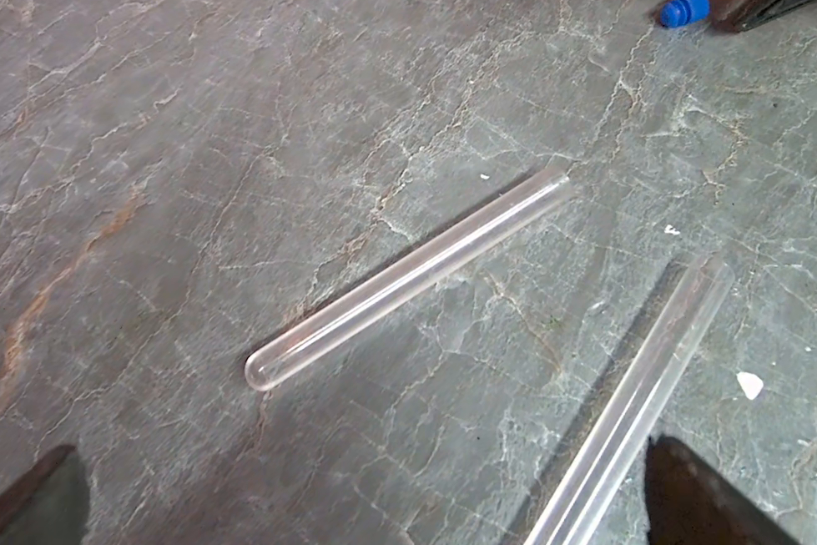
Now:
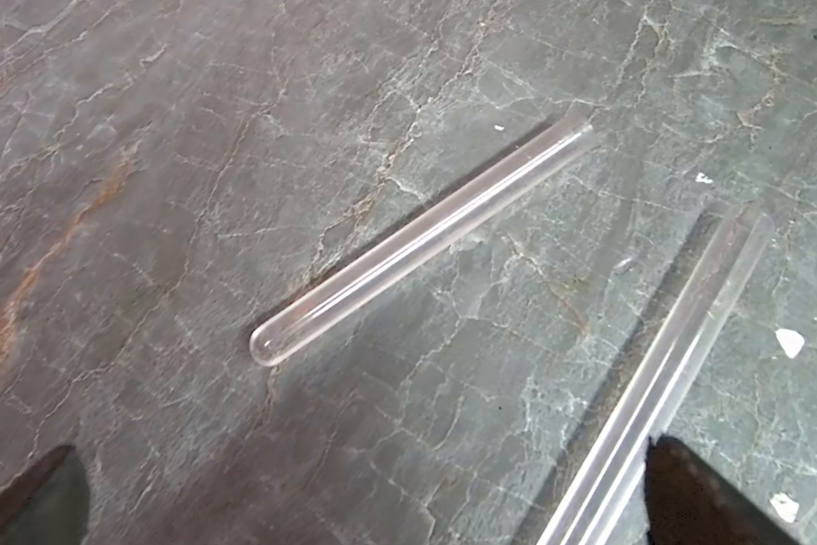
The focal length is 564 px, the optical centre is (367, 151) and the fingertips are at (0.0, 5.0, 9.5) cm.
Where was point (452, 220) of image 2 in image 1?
[438, 259]
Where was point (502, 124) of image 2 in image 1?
[487, 174]
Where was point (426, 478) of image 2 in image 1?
[406, 503]
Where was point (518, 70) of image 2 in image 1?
[503, 125]
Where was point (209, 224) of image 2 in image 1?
[212, 255]
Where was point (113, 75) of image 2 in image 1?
[127, 115]
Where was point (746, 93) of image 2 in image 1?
[711, 154]
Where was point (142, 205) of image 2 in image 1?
[149, 236]
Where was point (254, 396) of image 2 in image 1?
[247, 420]
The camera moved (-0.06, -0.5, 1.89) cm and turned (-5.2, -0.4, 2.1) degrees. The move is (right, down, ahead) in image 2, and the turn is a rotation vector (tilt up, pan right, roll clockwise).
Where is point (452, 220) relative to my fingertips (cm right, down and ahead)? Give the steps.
In image 1: (438, 259)
Lens distortion: small, but non-square pixels can throw off triangulation
Depth ≈ 21.9 cm
Right of the camera ≈ 3.3 cm
Down from the camera ≈ 2.5 cm
Offset = (right, down, depth) - fingertips = (3.3, 2.5, 21.9) - (0.0, 5.0, 9.5) = (3.3, -2.5, 12.4) cm
If I closed now, would that point be between the fingertips? no
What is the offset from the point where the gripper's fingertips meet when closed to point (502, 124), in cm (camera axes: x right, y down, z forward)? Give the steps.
In image 1: (487, 174)
Lens distortion: small
Corrected for the turn = (487, 174) rotated by (5.2, 0.4, -2.1) degrees = (491, 118)
Parallax in x = 491 - 502 = -11 px
Pixels from centre = 491 - 367 = 124 px
Depth = (focal length × move right - pixels from centre × move ahead) / parallax = (564 × (-0.06) - 124 × 1.89) / (-11) = (-33.84 - 234.36) / (-11) = -268.2 / (-11) = 24.4 cm
Right of the camera = (x - centre x) × depth / focal length = (502 - 367) × 24.4 / 564 = 5.8 cm
Down from the camera = (y - centre y) × depth / focal length = (124 - 151) × 24.4 / 564 = -1.2 cm
Offset = (right, down, depth) - fingertips = (5.8, -1.2, 24.4) - (0.0, 5.0, 9.5) = (5.8, -6.2, 14.9) cm
If I closed now, would that point be between the fingertips? no
